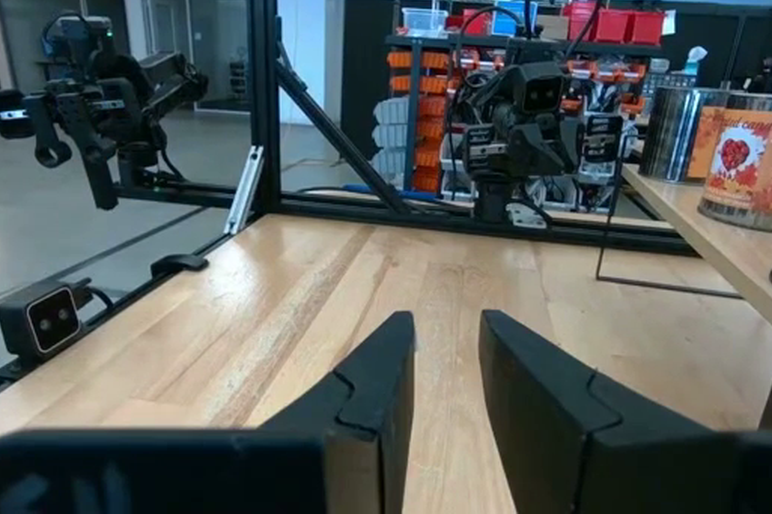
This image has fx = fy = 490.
> What 3D move, in the hand's own frame, puts the fingertips on the tin can located at (759, 136) in cm?
right 23.0, up 1.2 and forward 22.9
